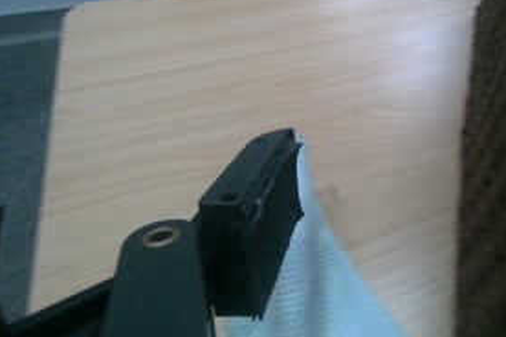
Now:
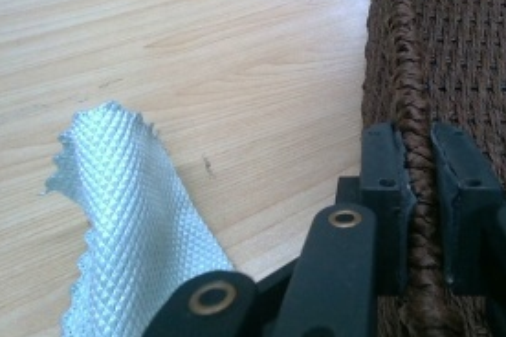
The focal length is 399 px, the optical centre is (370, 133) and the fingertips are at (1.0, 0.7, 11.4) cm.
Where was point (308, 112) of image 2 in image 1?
[417, 154]
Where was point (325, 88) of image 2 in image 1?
[430, 135]
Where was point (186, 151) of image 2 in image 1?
[314, 177]
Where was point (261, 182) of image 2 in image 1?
[380, 211]
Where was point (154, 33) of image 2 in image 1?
[282, 73]
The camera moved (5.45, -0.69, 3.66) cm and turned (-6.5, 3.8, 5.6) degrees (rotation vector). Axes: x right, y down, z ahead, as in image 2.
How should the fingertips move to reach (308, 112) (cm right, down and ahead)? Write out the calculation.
Match in image 1: (417, 154)
Lens distortion: small
Corrected for the turn = (417, 154) rotated by (6.5, -3.8, -5.6) degrees = (390, 105)
Parallax in x = 390 - 308 = 82 px
Pixels from centre = 390 - 370 = 20 px
Depth = (focal length × move right - pixels from centre × move ahead) / parallax = (399 × 5.45 - 20 × 3.66) / 82 = (2174.55 - 73.2) / 82 = 2101.35 / 82 = 25.6 cm
Right of the camera = (x - centre x) × depth / focal length = (308 - 370) × 25.6 / 399 = -4.0 cm
Down from the camera = (y - centre y) × depth / focal length = (112 - 133) × 25.6 / 399 = -1.3 cm
Offset = (right, down, depth) - fingertips = (-4.0, -1.3, 25.6) - (1.0, 0.7, 11.4) = (-5.0, -2.0, 14.2) cm
Would closing now pinch that exact spot? no
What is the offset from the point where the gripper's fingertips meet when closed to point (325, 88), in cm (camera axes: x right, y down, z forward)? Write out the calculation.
Match in image 1: (430, 135)
Lens distortion: small
Corrected for the turn = (430, 135) rotated by (6.5, -3.8, -5.6) degrees = (401, 85)
Parallax in x = 401 - 325 = 76 px
Pixels from centre = 401 - 370 = 31 px
Depth = (focal length × move right - pixels from centre × move ahead) / parallax = (399 × 5.45 - 31 × 3.66) / 76 = (2174.55 - 113.46) / 76 = 2061.09 / 76 = 27.1 cm
Right of the camera = (x - centre x) × depth / focal length = (325 - 370) × 27.1 / 399 = -3.1 cm
Down from the camera = (y - centre y) × depth / focal length = (88 - 133) × 27.1 / 399 = -3.1 cm
Offset = (right, down, depth) - fingertips = (-3.1, -3.1, 27.1) - (1.0, 0.7, 11.4) = (-4.1, -3.8, 15.7) cm
Would closing now pinch that exact spot? no
